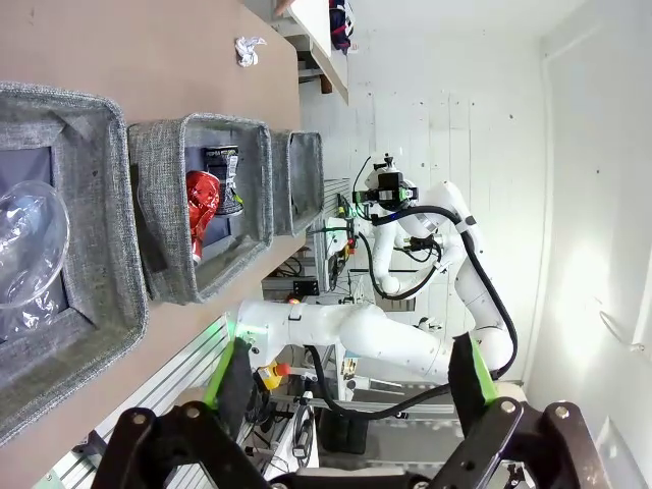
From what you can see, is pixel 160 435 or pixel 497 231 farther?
pixel 497 231

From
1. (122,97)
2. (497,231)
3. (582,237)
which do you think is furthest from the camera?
(497,231)

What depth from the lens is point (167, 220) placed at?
36.9 centimetres

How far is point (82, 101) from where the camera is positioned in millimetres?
228

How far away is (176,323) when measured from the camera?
488mm

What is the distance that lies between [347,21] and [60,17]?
2.087 m

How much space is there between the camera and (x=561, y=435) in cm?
7.6

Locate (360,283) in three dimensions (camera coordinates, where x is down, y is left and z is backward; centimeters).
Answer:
(24.1, -22.0, -260.6)

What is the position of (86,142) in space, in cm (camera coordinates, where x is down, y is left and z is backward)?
(-10.2, 22.9, -28.5)

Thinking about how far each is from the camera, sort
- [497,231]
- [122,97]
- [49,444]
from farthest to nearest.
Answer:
[497,231] → [122,97] → [49,444]

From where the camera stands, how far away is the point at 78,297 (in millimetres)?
301

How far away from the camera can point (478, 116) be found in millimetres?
2958

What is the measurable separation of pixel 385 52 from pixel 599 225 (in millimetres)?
2303

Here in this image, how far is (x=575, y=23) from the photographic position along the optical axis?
1944mm

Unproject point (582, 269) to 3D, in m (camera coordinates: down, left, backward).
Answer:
(0.153, -1.967, -2.399)

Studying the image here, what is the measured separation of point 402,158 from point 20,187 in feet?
10.431

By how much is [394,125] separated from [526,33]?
155.1cm

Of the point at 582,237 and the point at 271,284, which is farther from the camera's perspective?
the point at 582,237

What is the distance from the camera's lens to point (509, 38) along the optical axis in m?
2.693

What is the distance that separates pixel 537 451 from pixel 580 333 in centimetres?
306.8

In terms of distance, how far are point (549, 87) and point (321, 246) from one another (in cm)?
258.9

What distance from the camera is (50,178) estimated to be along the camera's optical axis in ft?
0.883

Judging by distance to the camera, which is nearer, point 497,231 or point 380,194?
point 380,194
